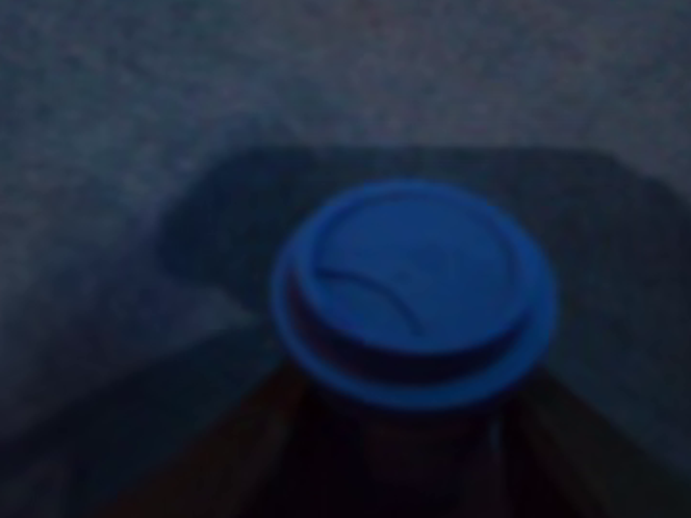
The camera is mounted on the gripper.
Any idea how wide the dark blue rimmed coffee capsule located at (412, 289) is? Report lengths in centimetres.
Approx. 3.4 centimetres
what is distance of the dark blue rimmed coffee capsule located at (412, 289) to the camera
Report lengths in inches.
Approx. 3.9 inches
